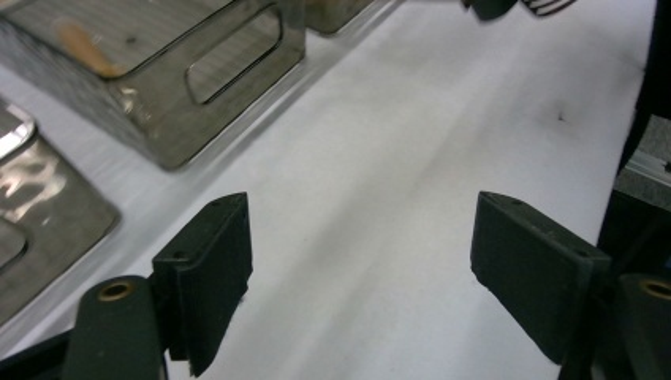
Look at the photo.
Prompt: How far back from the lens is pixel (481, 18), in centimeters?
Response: I'd estimate 17.4 cm.

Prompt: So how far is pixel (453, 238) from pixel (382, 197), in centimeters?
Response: I'd say 4.9 cm.

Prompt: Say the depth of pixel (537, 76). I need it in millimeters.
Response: 286 mm.

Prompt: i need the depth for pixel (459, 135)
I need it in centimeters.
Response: Estimated at 24.7 cm.

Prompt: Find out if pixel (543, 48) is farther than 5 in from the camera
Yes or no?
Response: yes

